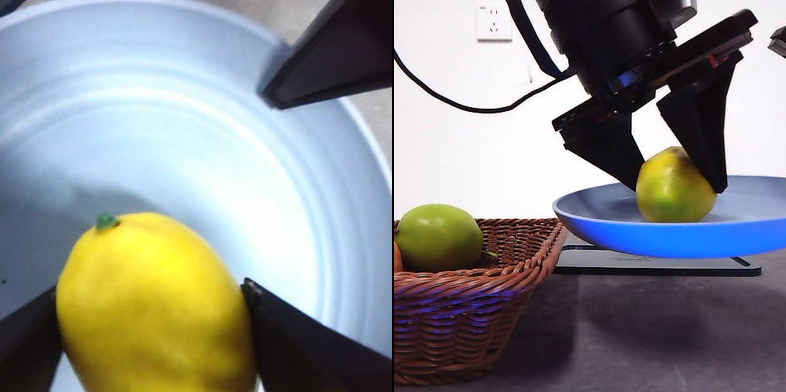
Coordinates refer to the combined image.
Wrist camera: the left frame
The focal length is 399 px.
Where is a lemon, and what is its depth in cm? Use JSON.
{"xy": [153, 317], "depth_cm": 10.3}
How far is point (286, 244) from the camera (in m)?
0.203
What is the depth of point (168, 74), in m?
0.186
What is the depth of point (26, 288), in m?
0.171
